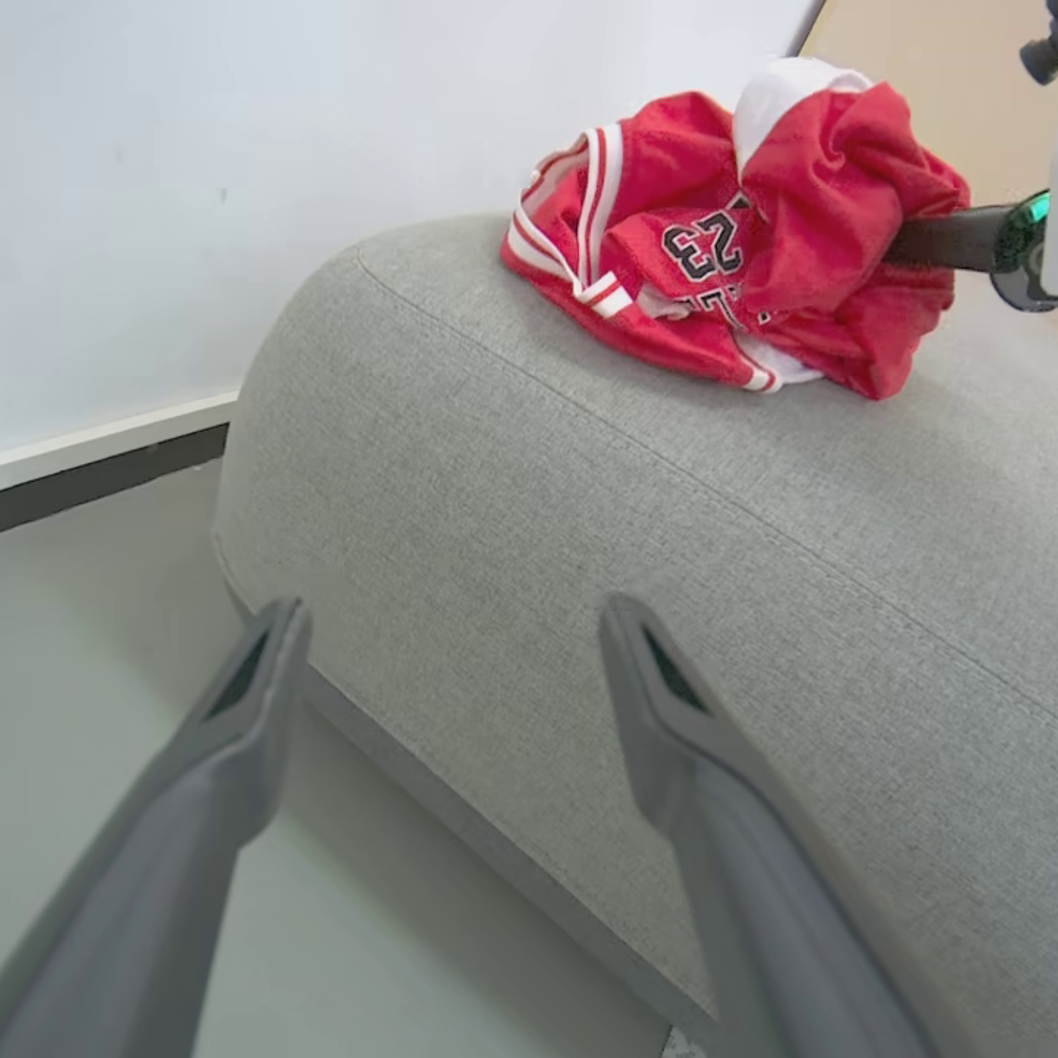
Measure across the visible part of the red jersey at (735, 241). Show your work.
Actual size: about 13.4 cm
Edges: (698, 377), (787, 58)
Apparent size = sqrt((787 - 698)^2 + (377 - 58)^2) = 331 px
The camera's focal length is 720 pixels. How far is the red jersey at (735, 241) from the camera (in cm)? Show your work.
Distance from the camera = focal length * actual size / apparent size = 720 * 13.4 / 331 = 29.1 cm
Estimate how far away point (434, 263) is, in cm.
35.9
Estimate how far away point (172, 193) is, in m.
0.52
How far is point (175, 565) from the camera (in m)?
0.60
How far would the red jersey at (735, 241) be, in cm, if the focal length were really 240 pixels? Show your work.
Distance from the camera = focal length * actual size / apparent size = 240 * 13.4 / 331 = 9.7 cm
